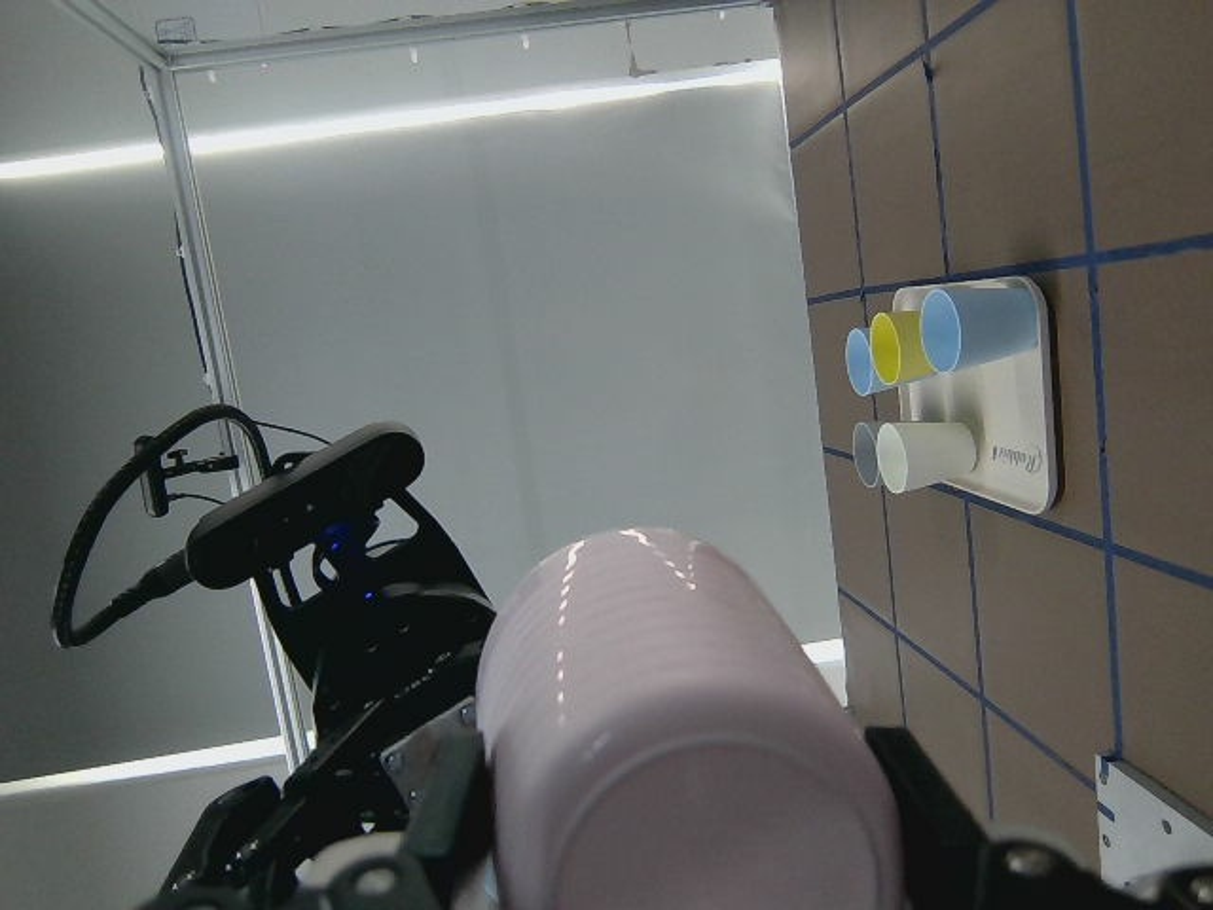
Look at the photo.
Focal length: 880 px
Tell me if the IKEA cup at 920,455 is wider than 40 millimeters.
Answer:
yes
